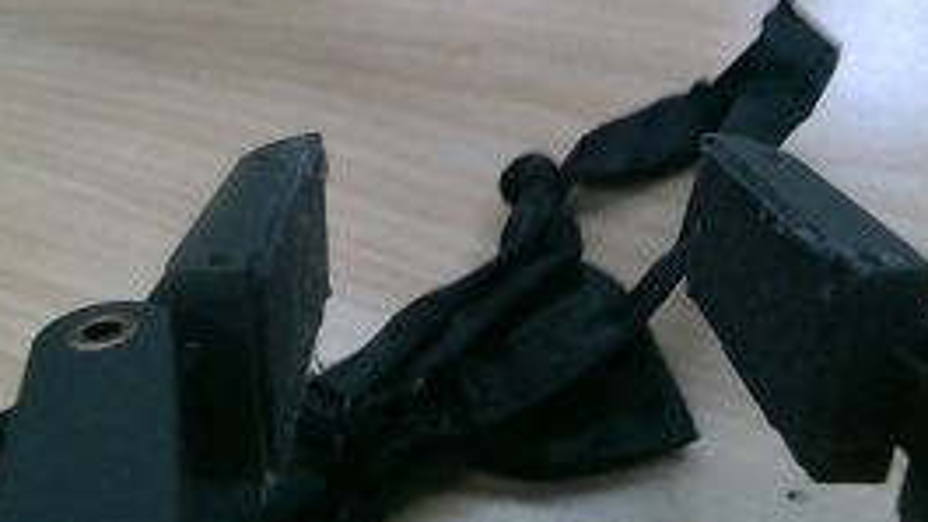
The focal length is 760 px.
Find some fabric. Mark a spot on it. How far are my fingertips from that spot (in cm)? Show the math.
Where the fingertips would meet: pixel (510, 198), depth: about 11.2 cm
Fabric: pixel (509, 380), depth: about 12.3 cm
Forward = object depth - fingertip depth = 12.3 - 11.2 = 1.1 cm
Right of the fingertips: about 0.1 cm
Down from the fingertips: about 3.0 cm
Distance = sqrt(forward^2 + right^2 + down^2) = sqrt(1.1^2 + 0.1^2 + 3.0^2) = 3.2 cm
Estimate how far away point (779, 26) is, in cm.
14.0
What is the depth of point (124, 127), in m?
0.203
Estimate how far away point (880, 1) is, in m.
0.204
